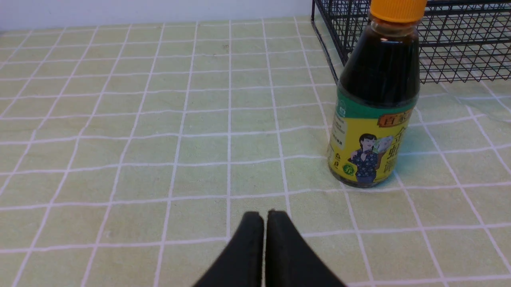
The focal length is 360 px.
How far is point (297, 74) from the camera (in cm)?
42.8
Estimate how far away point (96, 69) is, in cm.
44.3
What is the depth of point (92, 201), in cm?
29.3
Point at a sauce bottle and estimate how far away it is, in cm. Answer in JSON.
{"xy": [375, 103], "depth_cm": 24.0}
